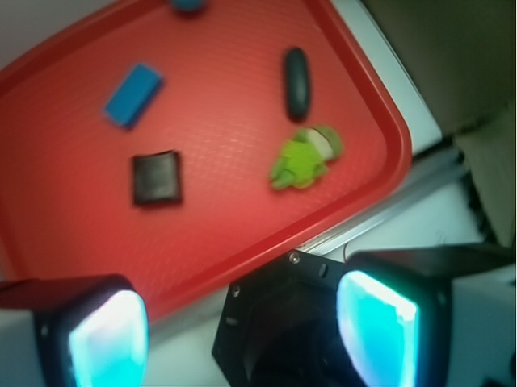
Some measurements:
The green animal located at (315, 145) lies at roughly 230 millimeters from the camera.
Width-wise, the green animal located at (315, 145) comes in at 42 millimeters.
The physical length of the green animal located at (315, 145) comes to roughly 74 millimeters.
